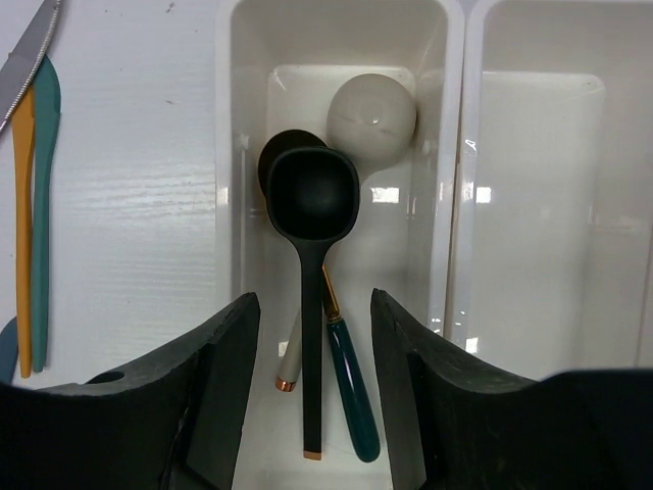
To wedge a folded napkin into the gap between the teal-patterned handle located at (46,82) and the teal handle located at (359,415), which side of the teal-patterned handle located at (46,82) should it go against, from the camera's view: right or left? Right.
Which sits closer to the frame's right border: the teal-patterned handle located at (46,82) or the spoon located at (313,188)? The spoon.
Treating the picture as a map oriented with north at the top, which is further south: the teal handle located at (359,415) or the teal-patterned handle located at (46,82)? The teal handle.
